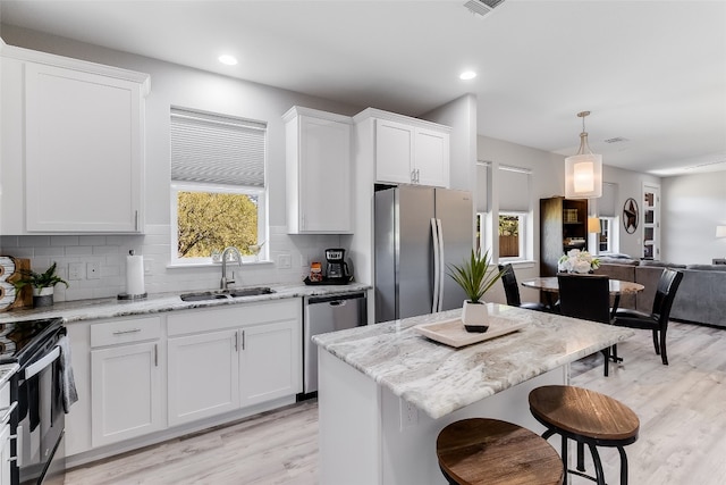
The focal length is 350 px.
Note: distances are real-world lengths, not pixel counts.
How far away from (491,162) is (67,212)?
5.05 meters

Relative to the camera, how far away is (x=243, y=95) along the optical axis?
328cm

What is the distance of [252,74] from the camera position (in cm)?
317

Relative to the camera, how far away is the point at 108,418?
86.3 inches

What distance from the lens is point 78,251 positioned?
2.60 m

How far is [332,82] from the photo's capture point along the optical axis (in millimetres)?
3383

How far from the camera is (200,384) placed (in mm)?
2486

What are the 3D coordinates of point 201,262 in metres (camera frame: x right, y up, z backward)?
(-1.44, -0.18, -3.15)

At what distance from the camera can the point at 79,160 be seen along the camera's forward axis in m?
2.35

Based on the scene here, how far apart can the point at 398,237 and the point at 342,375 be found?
1732 millimetres

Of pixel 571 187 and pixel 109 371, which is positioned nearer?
pixel 109 371

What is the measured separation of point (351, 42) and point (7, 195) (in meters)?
2.48

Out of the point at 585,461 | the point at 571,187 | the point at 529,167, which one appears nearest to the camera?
the point at 585,461

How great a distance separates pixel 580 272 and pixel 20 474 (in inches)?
177

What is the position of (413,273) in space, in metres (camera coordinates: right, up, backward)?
(0.45, -0.27, -3.14)

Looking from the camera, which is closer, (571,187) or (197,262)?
(197,262)

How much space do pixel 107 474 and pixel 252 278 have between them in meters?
1.66

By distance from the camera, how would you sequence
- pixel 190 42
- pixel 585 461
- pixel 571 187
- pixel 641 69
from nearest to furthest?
1. pixel 585 461
2. pixel 190 42
3. pixel 641 69
4. pixel 571 187

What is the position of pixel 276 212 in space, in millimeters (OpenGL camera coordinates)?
(-840, 285, -3428)

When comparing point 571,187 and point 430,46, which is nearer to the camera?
point 430,46

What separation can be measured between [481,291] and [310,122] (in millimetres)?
2386

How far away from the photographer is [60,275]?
8.30ft

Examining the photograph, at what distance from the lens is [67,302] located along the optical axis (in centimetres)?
250
